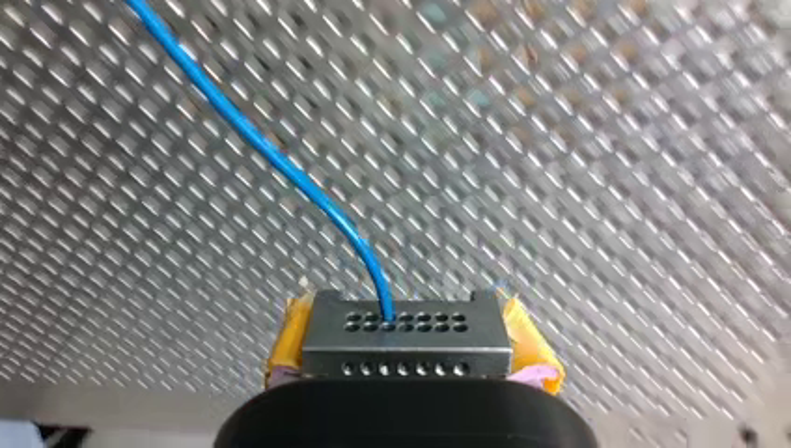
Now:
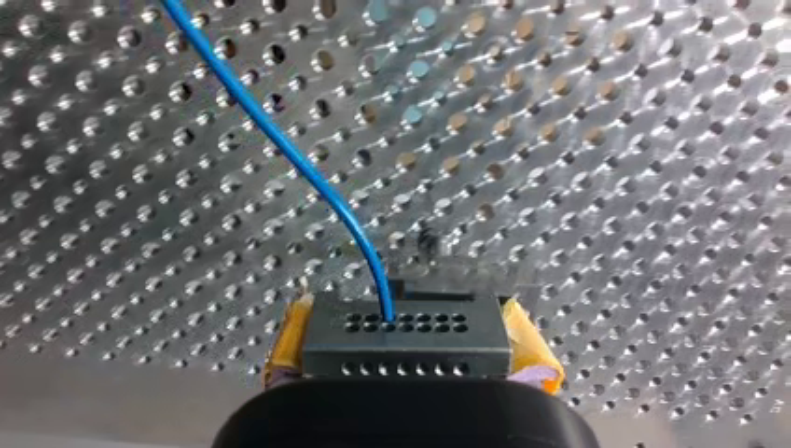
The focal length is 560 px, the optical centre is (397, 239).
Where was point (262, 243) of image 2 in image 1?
hidden
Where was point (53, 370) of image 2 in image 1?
[181, 397]
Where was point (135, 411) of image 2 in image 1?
hidden
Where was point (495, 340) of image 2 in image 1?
on the gripper
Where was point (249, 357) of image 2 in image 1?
hidden
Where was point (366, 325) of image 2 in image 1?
on the gripper
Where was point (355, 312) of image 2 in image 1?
on the gripper
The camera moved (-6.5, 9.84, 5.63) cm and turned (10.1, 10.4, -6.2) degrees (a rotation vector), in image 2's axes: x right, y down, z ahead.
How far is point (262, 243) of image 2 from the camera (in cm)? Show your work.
Match in image 1: hidden, so can't triangulate
Depth by eye ≈ 27.8 cm
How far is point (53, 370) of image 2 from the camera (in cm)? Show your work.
Match in image 1: (181, 397)
Lens distortion: small
With the camera's turn undone = (181, 397) rotated by (-10.1, -10.4, 6.2) degrees = (8, 498)
Parallax in y = 498 − 370 = 128 px
Pixels from centre = 498 − 239 = 259 px
Depth = (focal length × move down − pixels from centre × move ahead) ÷ parallax = (560 × 9.84 − 259 × 5.63) ÷ 128 = (5510.4 − 1458.17) ÷ 128 = 4052.23 ÷ 128 = 31.7 cm
